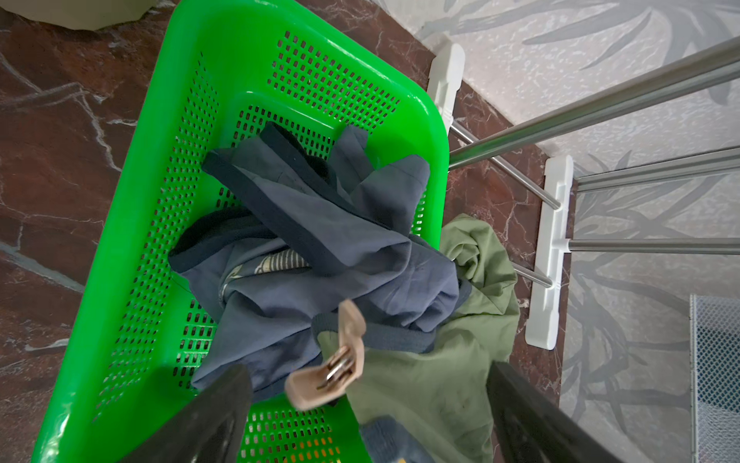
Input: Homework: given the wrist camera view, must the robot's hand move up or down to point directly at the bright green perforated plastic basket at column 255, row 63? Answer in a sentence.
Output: To face the bright green perforated plastic basket at column 255, row 63 head-on, the arm should shift in its camera frame up.
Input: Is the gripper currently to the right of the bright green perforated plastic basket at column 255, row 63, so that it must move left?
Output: Yes.
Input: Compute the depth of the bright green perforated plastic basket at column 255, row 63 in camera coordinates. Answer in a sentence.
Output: The range from the camera to the bright green perforated plastic basket at column 255, row 63 is 0.251 m.
